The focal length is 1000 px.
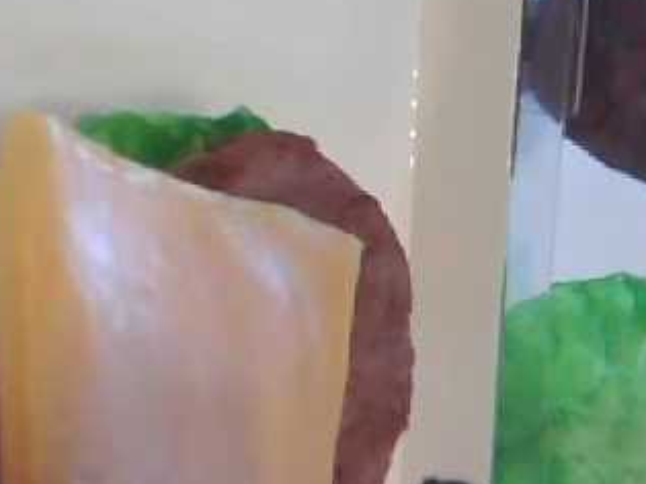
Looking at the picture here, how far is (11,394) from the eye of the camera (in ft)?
0.347

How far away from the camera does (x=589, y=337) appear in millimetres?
319

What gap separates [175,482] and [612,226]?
318mm

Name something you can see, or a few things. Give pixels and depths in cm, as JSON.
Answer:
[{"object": "stacked burger", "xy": [372, 343], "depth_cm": 18.9}]

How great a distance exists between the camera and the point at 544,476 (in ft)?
1.079

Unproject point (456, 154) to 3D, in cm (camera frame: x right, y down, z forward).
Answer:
(3.4, -2.3, 27.0)

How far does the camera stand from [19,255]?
10.6cm

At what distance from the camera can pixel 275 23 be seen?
0.723 feet

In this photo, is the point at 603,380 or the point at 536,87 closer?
the point at 536,87

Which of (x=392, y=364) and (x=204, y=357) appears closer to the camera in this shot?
(x=204, y=357)

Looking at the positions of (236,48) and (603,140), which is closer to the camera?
(236,48)

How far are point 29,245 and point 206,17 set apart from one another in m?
0.108

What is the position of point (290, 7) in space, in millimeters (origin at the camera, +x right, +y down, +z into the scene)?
(-7, -51, 223)

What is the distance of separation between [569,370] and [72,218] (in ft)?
0.797

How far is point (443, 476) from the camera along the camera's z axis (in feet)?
0.955

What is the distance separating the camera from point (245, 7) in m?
0.212

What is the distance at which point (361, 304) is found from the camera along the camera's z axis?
0.185 m
